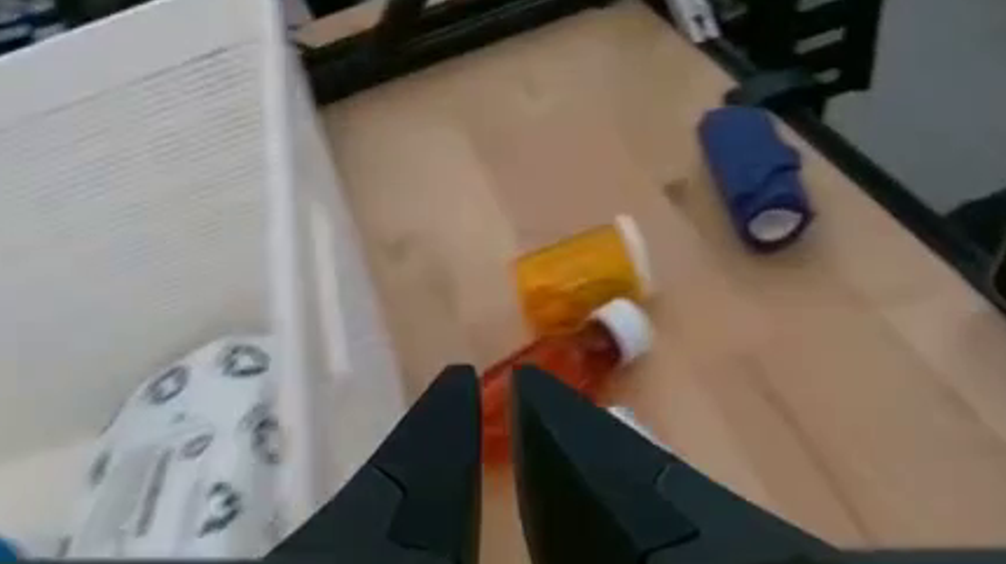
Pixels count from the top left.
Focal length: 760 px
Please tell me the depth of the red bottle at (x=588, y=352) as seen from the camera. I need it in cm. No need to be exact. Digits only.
36

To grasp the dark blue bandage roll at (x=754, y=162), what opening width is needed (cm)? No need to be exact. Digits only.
4

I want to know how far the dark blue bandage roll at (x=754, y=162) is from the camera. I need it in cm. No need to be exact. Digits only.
40

